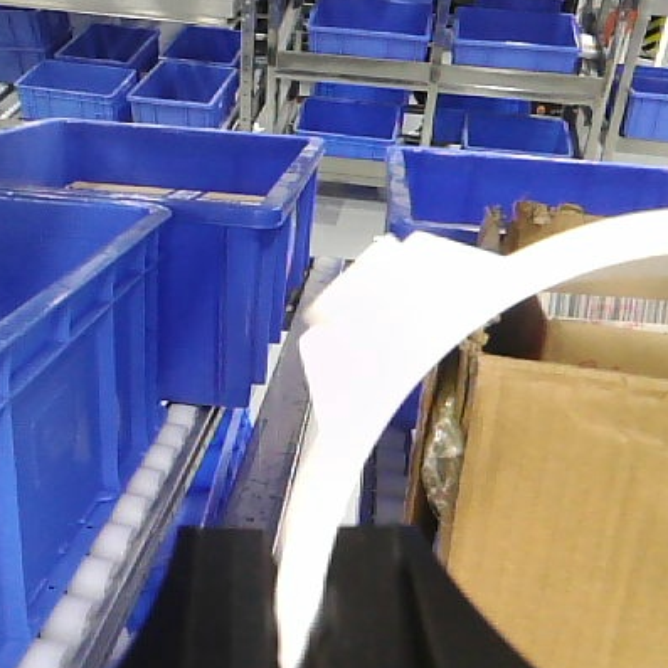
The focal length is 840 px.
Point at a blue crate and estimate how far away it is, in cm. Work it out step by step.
Position in the image: (357, 27)
Edge pixels: (308, 21), (429, 32)
Size in the image = √((429 - 308)² + (32 - 21)²) = 121 px
Actual size ≈ 36.4 cm
Depth = focal length × actual size / size in the image = 840 × 36.4 / 121 = 252.7 cm
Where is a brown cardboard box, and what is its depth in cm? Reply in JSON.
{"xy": [641, 534], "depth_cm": 30.1}
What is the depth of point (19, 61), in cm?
271.2
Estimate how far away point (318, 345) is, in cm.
12.0
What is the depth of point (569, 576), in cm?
31.2
